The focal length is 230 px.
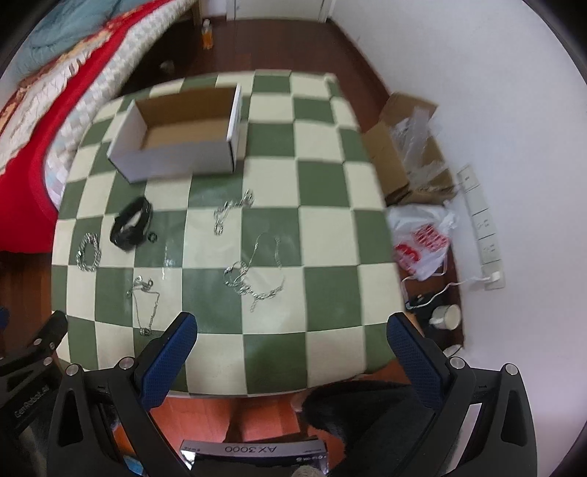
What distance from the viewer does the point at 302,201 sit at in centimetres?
29.6

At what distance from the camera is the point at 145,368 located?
60 mm

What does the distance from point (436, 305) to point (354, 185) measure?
67.8cm

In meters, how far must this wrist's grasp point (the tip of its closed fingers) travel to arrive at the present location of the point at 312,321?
0.142

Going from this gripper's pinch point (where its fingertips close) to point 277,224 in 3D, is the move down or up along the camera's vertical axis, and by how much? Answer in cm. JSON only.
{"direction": "up", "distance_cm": 6.8}

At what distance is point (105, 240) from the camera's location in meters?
0.246

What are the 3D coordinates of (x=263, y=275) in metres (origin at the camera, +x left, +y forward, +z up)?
(0.034, 0.267, -0.030)

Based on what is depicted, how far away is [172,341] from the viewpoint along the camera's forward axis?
80mm

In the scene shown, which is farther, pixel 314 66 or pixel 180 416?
pixel 314 66

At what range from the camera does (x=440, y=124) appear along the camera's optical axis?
66.3 cm

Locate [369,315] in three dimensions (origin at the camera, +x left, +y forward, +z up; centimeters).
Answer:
(-10.0, 27.1, -8.4)

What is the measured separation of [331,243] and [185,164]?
219 mm

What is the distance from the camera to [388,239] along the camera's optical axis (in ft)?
0.986

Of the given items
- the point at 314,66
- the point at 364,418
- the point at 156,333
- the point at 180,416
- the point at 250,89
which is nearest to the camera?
the point at 156,333

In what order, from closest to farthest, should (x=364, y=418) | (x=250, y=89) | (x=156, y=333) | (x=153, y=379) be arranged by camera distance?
(x=153, y=379), (x=156, y=333), (x=364, y=418), (x=250, y=89)

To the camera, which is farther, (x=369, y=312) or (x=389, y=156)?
(x=389, y=156)

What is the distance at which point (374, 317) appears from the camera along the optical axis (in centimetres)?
27.1

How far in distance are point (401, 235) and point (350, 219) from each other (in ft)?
1.509

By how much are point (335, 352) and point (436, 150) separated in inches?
33.73

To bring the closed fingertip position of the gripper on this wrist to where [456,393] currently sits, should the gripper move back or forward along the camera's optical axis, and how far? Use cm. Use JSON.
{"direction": "back", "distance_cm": 8.3}

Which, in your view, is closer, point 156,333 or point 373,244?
point 156,333

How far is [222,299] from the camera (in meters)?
0.253

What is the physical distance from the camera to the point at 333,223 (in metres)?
0.295

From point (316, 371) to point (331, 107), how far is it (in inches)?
16.71

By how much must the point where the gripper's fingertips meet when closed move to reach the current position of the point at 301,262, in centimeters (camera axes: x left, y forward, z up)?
(-1.1, 14.7, 2.1)

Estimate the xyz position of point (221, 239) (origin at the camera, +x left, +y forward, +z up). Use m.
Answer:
(0.087, 0.271, 0.012)

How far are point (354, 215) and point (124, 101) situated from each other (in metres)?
0.534
